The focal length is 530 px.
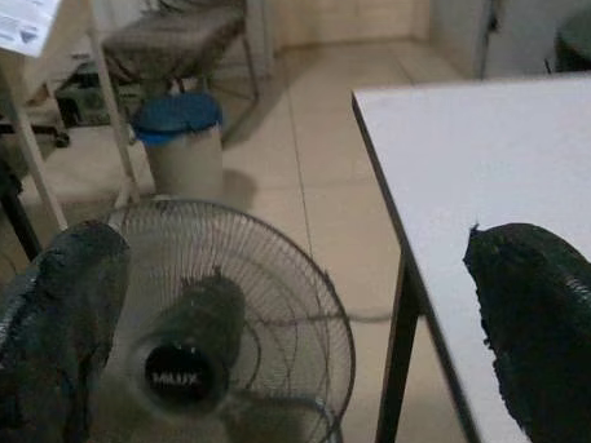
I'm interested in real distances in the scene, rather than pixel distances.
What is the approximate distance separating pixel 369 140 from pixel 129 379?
0.45 m

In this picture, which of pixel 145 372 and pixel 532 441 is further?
pixel 145 372

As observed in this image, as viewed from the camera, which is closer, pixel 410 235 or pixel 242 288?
pixel 410 235

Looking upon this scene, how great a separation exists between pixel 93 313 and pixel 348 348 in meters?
0.68

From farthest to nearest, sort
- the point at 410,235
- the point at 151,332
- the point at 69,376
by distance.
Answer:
the point at 151,332 > the point at 410,235 > the point at 69,376

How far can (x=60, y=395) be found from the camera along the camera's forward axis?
0.233ft

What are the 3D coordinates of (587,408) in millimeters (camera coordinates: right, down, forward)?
(38, 24, 72)

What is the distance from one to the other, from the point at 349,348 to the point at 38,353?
696mm

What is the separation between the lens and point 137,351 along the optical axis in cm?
65.8

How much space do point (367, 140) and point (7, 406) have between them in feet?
1.36

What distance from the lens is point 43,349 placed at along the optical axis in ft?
0.22

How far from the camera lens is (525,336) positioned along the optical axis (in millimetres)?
85

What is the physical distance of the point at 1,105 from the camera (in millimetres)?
779

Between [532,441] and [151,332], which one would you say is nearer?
[532,441]

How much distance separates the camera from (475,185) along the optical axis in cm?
38.6

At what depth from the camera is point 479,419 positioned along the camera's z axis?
0.783 feet

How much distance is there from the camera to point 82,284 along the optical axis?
78mm

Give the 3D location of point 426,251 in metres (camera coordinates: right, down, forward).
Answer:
(0.081, 0.018, 0.331)

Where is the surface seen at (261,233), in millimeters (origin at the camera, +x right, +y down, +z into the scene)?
(-44, 15, 682)

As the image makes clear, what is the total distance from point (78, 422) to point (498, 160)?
390 millimetres

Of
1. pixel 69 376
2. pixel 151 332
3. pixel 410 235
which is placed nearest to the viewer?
pixel 69 376

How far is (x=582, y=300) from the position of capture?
0.07 meters

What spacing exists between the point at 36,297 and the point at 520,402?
0.08 meters
